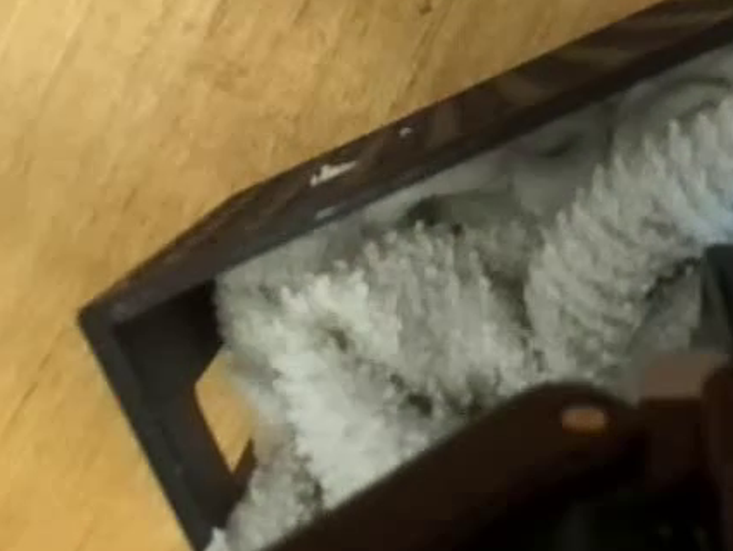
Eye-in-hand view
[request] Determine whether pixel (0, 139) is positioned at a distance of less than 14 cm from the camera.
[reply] No
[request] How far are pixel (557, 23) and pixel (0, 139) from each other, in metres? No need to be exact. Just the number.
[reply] 0.14
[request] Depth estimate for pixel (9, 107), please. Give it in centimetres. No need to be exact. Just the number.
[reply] 33
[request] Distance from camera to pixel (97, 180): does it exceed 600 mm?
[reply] No
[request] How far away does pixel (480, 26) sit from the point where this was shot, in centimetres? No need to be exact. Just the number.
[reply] 31
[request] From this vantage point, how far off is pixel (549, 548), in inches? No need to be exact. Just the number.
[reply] 4
